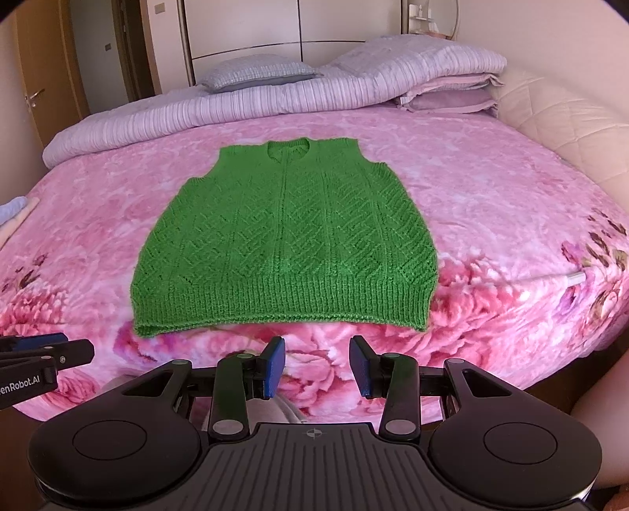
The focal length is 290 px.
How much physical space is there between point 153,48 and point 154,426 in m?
2.64

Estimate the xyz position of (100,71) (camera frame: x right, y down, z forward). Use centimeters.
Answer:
(-250.9, -237.2, 214.6)

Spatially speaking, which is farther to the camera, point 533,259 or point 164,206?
point 164,206

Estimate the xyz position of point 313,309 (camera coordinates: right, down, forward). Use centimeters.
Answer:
(0.0, 3.9, 30.1)

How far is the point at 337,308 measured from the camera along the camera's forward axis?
0.30 m

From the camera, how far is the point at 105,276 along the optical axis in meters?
0.37

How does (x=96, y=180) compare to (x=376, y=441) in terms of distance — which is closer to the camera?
(x=376, y=441)

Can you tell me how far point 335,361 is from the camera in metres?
0.33

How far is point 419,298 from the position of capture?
0.992 feet

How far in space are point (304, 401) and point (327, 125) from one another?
2.455 feet

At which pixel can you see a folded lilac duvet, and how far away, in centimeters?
(236, 110), 85.4 centimeters

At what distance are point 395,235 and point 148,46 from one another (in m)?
2.52

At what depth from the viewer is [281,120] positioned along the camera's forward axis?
85.8 centimetres

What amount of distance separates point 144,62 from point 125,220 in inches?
135.07

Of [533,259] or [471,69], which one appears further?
[471,69]

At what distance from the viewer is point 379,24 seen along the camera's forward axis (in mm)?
1720

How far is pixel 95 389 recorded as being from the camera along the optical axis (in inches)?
12.62

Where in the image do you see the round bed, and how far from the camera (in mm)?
[491,220], 411 mm

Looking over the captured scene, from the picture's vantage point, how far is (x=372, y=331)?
0.991ft
